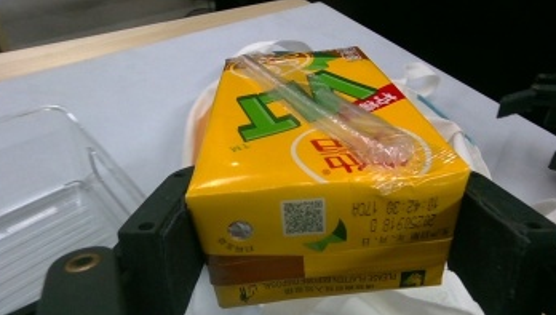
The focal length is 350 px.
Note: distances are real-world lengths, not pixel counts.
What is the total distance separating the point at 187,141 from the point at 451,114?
1.228ft

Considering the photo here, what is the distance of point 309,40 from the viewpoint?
1.783 ft

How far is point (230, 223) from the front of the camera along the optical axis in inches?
3.10

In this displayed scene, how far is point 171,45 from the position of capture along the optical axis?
0.452 m

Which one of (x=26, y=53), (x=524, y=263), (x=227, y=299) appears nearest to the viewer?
(x=524, y=263)

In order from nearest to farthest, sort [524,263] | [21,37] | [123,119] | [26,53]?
[524,263] < [123,119] < [26,53] < [21,37]

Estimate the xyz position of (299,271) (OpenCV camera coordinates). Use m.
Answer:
(0.005, 0.028, 0.085)

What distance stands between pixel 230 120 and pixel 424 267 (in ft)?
0.211

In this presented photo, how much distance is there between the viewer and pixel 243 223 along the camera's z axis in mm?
79

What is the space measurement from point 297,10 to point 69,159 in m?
0.458

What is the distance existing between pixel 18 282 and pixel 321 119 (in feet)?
0.789

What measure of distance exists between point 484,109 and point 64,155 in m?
0.544

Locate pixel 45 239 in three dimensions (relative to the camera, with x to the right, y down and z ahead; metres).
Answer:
(-0.165, 0.058, 0.249)

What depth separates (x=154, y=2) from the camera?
1.785 metres

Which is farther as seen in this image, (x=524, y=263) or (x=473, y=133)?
(x=473, y=133)

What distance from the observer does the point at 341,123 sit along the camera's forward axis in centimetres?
9.3

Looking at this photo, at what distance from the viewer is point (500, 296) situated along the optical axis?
0.223 feet

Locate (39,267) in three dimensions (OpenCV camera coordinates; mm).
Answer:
(-161, 74, 236)

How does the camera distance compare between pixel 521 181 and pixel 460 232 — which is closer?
pixel 460 232

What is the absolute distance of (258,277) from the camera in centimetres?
8.6

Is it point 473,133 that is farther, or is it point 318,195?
point 473,133

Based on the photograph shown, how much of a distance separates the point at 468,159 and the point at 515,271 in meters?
0.289

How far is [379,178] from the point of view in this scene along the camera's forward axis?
7.5cm
